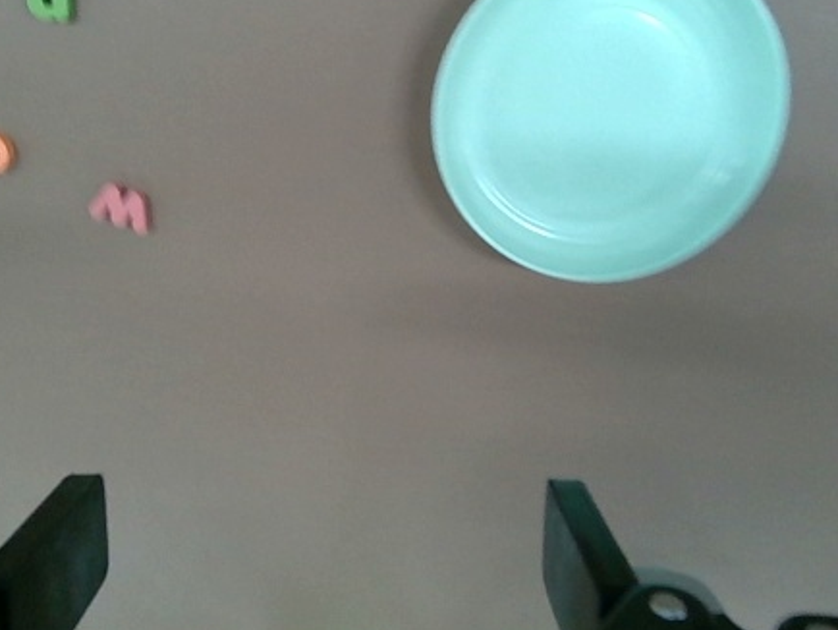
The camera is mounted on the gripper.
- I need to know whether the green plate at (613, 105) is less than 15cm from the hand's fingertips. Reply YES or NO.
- NO
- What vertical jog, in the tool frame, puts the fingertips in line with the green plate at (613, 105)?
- up 9.8cm
